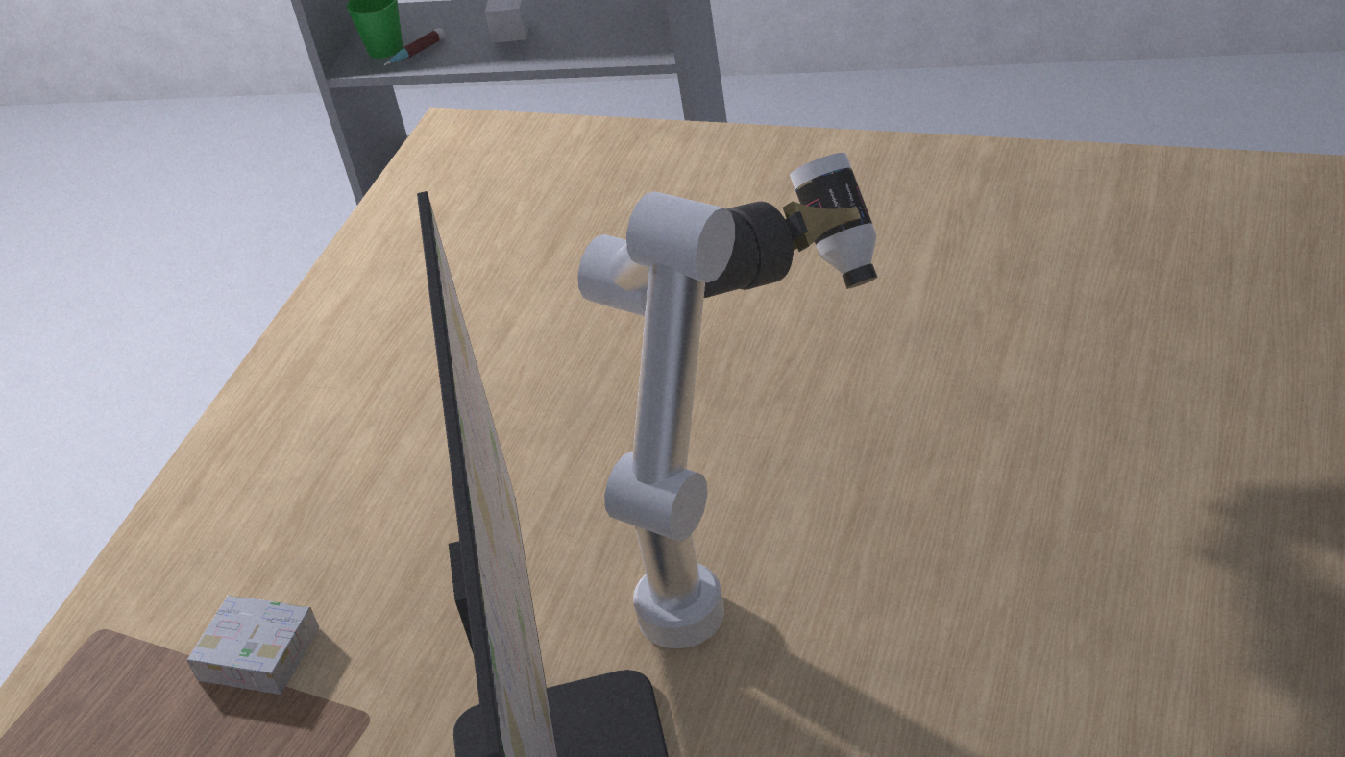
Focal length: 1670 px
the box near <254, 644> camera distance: 4.8 ft.
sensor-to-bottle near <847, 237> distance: 4.9 ft.
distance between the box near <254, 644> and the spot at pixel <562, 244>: 2.1 ft.
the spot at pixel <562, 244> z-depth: 6.2 ft.
